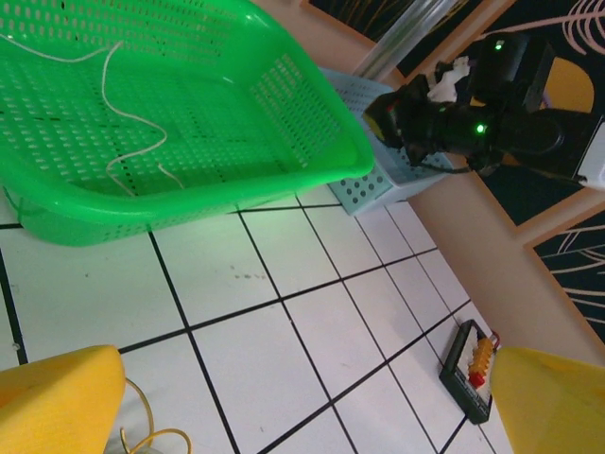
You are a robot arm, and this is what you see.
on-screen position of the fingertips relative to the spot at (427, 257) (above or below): Below
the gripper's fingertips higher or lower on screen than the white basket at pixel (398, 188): Lower
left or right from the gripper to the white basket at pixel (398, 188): Right
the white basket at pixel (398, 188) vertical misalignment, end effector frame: Down by 9.5 cm
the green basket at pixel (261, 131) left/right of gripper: Left
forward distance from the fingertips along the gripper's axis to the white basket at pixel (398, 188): 38.6 cm
